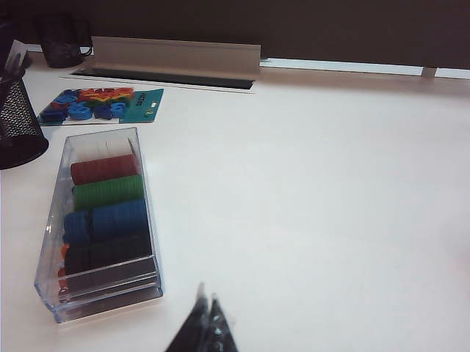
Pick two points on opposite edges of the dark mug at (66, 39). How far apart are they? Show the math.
Physical span ≈ 9.9 cm
Opposite edges: (41, 44), (89, 35)
Apparent span = √((89 − 41)² + (44 − 35)²) = 49 px
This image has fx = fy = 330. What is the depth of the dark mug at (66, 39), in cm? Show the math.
Depth = focal length × physical span / apparent span = 330 × 9.9 / 49 = 66.7 cm
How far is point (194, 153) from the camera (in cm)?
41.7
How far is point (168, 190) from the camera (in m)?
0.354
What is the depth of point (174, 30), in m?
0.696
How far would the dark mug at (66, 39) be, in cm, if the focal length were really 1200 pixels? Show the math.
Depth = focal length × physical span / apparent span = 1200 × 9.9 / 49 = 242.4 cm
